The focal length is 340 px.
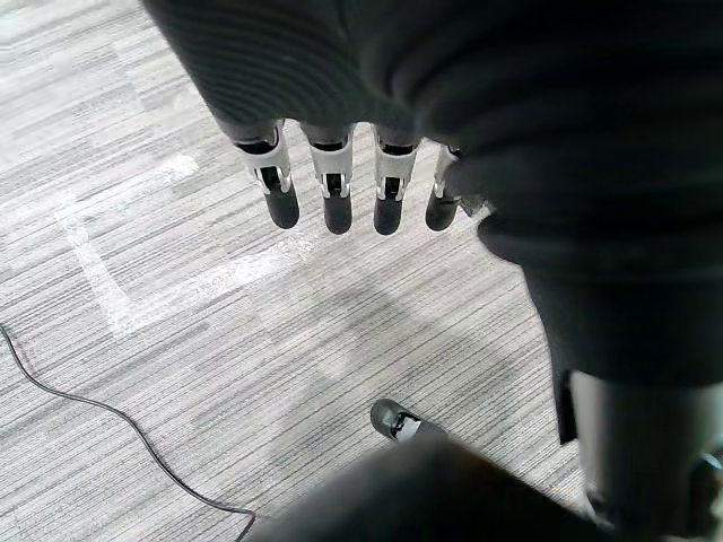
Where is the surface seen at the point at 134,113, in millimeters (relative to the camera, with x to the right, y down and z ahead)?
(-502, -363, 728)

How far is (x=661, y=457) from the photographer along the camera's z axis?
0.054 m

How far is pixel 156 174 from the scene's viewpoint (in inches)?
26.79

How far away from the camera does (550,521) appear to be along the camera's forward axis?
3.67 inches

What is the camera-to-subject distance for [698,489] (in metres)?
0.058

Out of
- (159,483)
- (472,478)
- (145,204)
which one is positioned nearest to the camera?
(472,478)

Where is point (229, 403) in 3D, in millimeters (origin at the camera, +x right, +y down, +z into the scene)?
(-224, 193, 546)

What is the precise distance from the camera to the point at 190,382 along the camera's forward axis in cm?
55.9

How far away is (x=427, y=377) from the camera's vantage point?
56.0 cm

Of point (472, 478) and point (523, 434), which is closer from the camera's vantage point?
point (472, 478)

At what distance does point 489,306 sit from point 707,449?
570 mm

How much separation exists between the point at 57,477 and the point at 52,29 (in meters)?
1.010

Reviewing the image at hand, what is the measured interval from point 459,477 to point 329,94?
119 millimetres

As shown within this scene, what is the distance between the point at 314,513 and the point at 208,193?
26.65 inches

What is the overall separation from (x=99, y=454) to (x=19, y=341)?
0.250 metres

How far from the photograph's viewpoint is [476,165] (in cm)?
6.2

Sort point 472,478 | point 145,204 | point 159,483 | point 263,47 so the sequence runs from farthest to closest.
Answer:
point 145,204 → point 159,483 → point 472,478 → point 263,47

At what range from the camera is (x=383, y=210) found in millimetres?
160

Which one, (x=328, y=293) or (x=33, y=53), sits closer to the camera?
(x=328, y=293)

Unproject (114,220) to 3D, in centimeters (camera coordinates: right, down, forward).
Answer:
(-48.4, -11.8, 64.8)

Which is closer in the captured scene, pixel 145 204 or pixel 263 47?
pixel 263 47

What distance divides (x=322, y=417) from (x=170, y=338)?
293 mm

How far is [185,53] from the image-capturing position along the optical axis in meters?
0.071
